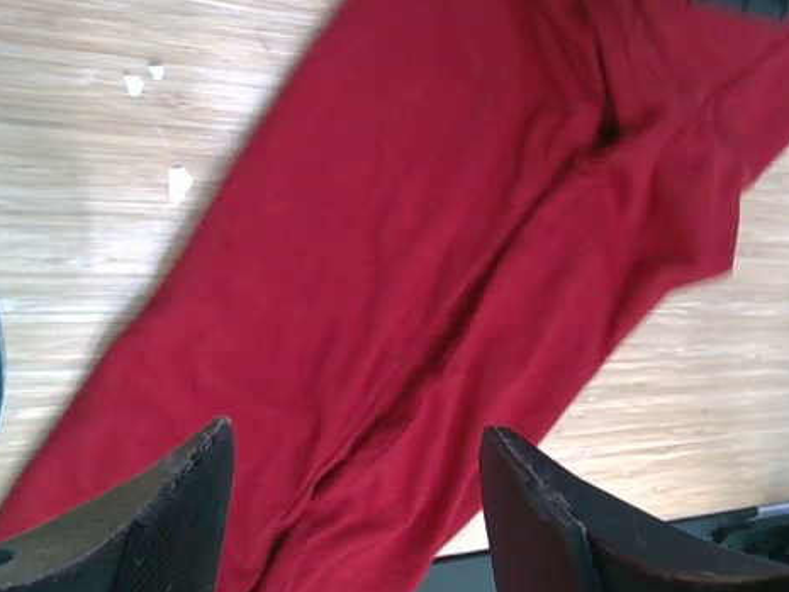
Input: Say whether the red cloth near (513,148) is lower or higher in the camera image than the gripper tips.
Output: Higher.
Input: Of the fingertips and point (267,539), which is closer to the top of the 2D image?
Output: The fingertips.
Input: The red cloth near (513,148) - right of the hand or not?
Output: Yep.
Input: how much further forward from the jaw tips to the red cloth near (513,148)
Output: Roughly 19.9 centimetres.
